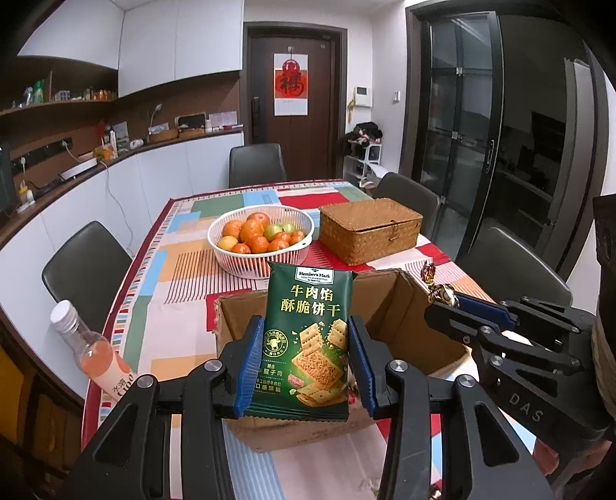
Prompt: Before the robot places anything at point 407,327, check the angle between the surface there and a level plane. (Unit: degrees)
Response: ~89 degrees.

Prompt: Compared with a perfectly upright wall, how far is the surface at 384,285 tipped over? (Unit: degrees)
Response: ~0 degrees.

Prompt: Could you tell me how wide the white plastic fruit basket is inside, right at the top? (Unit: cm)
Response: ~25.2 centimeters.

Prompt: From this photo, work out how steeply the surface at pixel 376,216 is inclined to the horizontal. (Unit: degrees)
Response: ~2 degrees.

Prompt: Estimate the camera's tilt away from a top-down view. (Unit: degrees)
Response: ~57 degrees.

